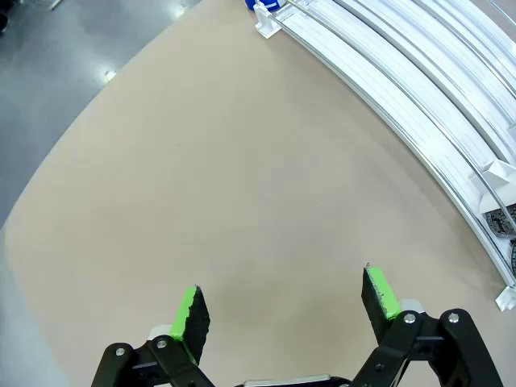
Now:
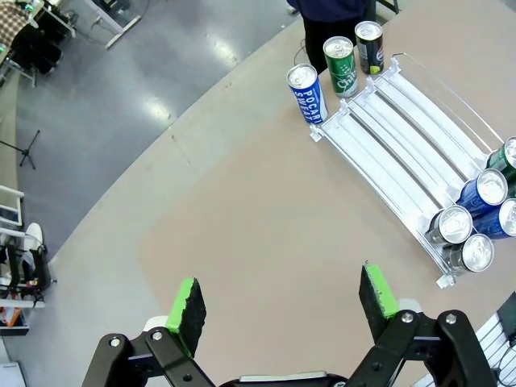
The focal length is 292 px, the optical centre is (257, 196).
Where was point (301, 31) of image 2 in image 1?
out of view
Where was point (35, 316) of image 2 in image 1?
out of view
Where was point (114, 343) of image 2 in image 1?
on the gripper
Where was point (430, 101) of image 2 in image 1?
out of view
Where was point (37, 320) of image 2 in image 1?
out of view
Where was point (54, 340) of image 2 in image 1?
out of view
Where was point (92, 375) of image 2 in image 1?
on the gripper
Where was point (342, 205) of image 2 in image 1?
[320, 152]
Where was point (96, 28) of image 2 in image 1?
out of view
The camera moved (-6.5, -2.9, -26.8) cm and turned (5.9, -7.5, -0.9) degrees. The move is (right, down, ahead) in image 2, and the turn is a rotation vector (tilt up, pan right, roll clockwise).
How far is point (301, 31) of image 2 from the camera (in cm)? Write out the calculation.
In image 1: out of view, so can't triangulate
Depth by eye ≈ 171.4 cm
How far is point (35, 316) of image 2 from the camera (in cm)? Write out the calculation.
In image 1: out of view, so can't triangulate
Depth by eye ≈ 199.5 cm
